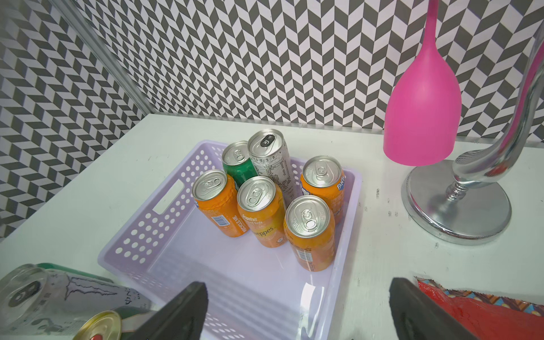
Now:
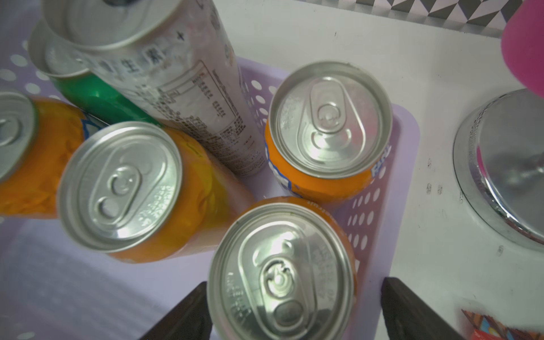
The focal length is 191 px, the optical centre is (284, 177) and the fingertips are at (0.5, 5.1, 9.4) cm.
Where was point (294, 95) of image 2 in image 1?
[310, 165]
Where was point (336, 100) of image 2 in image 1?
[323, 166]
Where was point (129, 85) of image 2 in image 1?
[264, 165]
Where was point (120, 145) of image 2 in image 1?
[255, 183]
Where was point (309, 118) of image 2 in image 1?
[315, 171]
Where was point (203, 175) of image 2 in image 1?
[280, 193]
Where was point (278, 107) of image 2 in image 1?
[305, 169]
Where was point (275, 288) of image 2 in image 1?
[306, 217]
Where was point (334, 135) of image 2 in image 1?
[323, 176]
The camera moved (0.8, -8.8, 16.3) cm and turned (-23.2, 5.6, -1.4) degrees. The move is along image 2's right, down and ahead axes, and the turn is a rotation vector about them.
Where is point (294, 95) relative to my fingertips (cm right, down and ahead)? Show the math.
Match in image 1: (310, 165)
Lens distortion: small
With the camera's turn undone = (310, 165) rotated by (23.2, -5.6, 1.4) degrees = (294, 82)
Shift in y = 82 - 95 = -13 px
Pixels from centre = 82 - 177 = -95 px
Depth = (focal length * move down - pixels from centre * move ahead) / shift = (191 * (-8.8) - (-95) * 16.3) / (-13) = (-1680.8 - (-1548.5)) / (-13) = -132.3 / (-13) = 10.2 cm
Right of the camera ~ 0.5 cm
Down from the camera ~ -4.1 cm
From the fingertips = (right, down, depth) - fingertips = (0.5, -4.1, 10.2) - (0.5, 5.1, 9.4) = (0.0, -9.2, 0.8) cm
Between the fingers? no
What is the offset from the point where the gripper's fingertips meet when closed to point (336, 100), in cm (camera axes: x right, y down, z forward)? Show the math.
Match in image 1: (323, 166)
Lens distortion: small
With the camera's turn undone = (323, 166) rotated by (23.2, -5.6, 1.4) degrees = (308, 84)
Shift in x = 308 - 336 = -28 px
Pixels from centre = 308 - 284 = 24 px
Depth = (focal length * move right - pixels from centre * move ahead) / shift = (191 * 0.8 - 24 * 16.3) / (-28) = (152.8 - 391.2) / (-28) = -238.4 / (-28) = 8.5 cm
Right of the camera ~ 2.3 cm
Down from the camera ~ -3.2 cm
From the fingertips = (right, down, depth) - fingertips = (2.3, -3.2, 8.5) - (0.5, 5.1, 9.4) = (1.8, -8.3, -0.9) cm
Between the fingers? no
